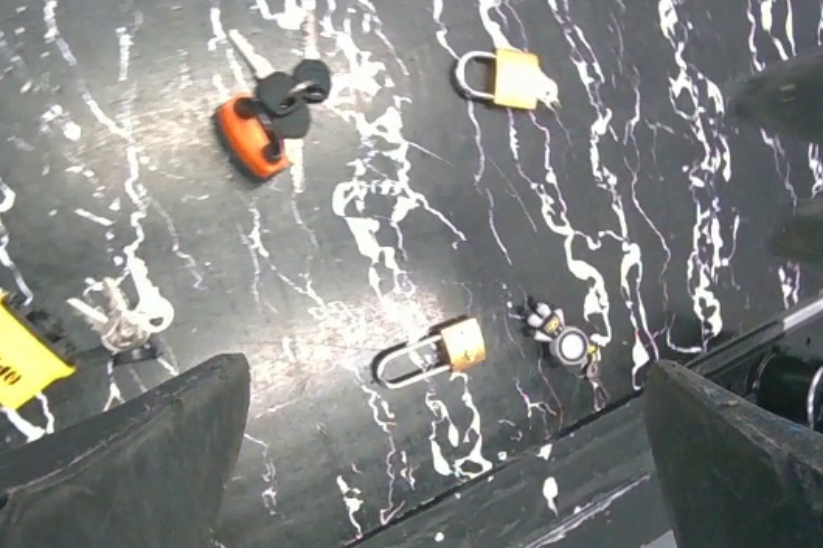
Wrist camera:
> find the forward offset of the orange padlock @ [258, 151] from the fingertips along the gripper's pointing direction
[1] 19 cm [2] 41 cm
[1] 19 cm
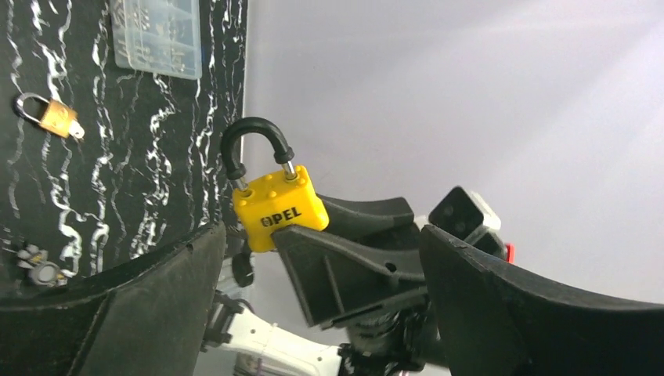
> find the forward offset of the brass padlock @ [59, 121] from the fingertips along the gripper's pointing direction
[1] 24 cm [2] 7 cm [3] 13 cm
[1] 24 cm
